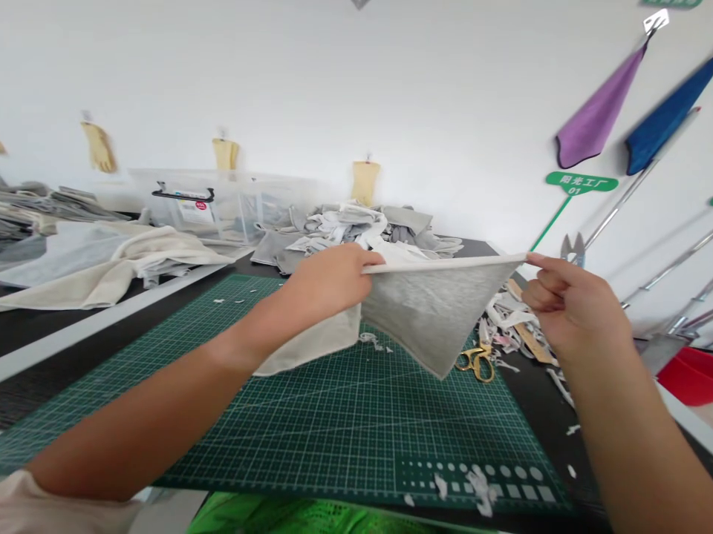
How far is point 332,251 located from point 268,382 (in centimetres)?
28.2

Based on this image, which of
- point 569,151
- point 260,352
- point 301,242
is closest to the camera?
point 260,352

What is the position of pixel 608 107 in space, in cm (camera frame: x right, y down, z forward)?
(94.3, -79.5, 76.8)

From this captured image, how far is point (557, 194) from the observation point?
41.38 inches

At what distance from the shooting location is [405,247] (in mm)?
729

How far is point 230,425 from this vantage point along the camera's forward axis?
0.29 metres

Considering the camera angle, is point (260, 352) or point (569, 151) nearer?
point (260, 352)

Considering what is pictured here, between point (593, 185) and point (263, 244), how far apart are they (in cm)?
152.9

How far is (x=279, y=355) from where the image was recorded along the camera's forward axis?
30.1 cm

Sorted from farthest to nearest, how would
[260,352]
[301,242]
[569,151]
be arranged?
1. [569,151]
2. [301,242]
3. [260,352]

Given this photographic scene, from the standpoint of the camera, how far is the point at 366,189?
3.878 feet

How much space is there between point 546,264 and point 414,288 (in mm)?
153

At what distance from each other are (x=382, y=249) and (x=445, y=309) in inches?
16.73

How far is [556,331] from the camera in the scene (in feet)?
0.70

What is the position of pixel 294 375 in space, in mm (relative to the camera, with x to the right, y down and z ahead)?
(-92, 220, 360)

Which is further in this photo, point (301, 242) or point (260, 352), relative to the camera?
point (301, 242)

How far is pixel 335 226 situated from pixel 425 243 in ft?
1.20

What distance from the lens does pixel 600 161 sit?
3.012 feet

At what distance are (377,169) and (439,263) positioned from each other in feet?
3.41

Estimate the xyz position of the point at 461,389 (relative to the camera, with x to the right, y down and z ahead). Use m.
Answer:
(0.169, 0.258, 0.352)

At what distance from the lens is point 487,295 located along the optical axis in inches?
11.18

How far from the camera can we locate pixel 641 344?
4.534ft
